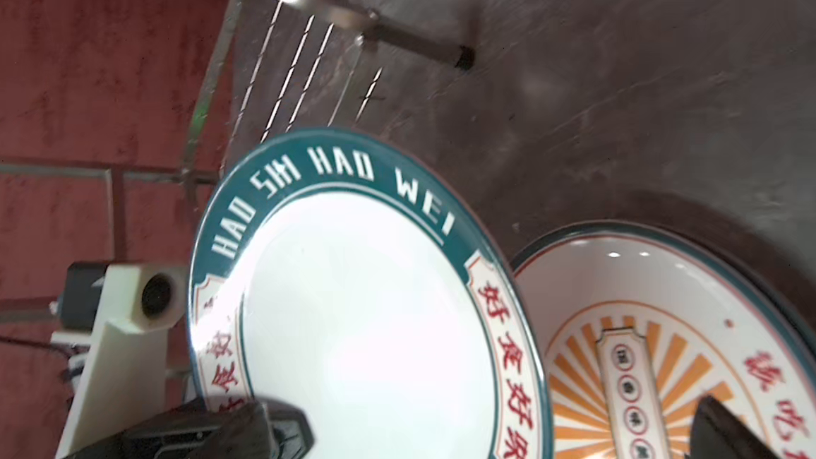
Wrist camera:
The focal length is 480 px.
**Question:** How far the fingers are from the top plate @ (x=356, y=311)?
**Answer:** It's 11.8 cm.

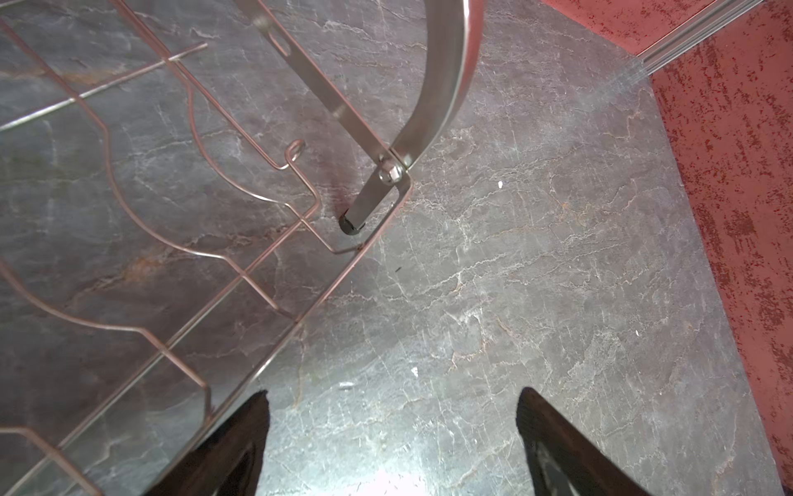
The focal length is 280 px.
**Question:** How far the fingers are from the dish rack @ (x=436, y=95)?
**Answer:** It's 10.0 cm.

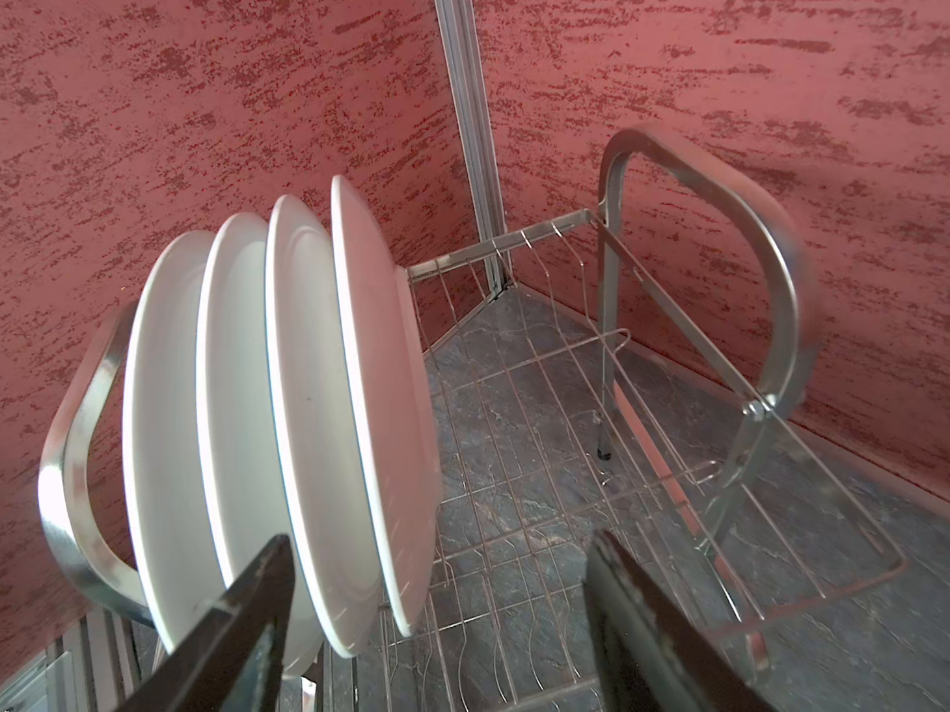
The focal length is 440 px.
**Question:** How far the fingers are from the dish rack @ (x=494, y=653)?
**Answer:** It's 44.1 cm.

